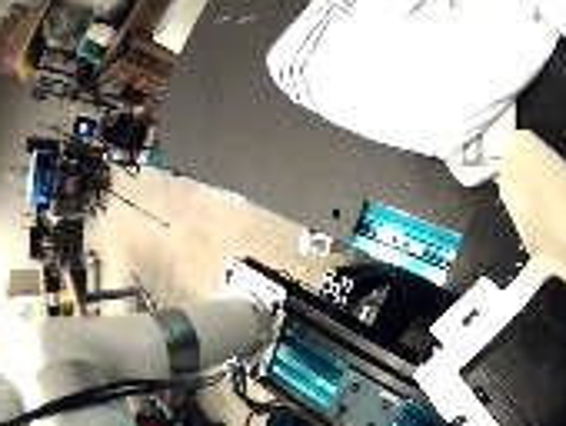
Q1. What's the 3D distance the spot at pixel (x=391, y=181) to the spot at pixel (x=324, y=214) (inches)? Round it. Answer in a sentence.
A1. In the real scene, the spot at pixel (x=391, y=181) and the spot at pixel (x=324, y=214) are separated by 3 in, point to point.

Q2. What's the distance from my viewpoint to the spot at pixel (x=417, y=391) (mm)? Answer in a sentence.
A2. The spot at pixel (x=417, y=391) appears at a camera distance of 224 mm.

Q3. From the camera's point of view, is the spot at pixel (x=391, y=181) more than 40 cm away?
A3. No

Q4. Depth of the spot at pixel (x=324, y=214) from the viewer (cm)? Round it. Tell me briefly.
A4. The spot at pixel (x=324, y=214) sits 25 cm from the camera.

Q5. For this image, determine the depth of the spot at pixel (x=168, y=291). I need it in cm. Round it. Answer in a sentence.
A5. Looking through the camera, the spot at pixel (x=168, y=291) is about 192 cm away.

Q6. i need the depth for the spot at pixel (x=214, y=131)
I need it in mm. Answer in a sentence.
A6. The distance between the lens and the spot at pixel (x=214, y=131) is 388 mm.

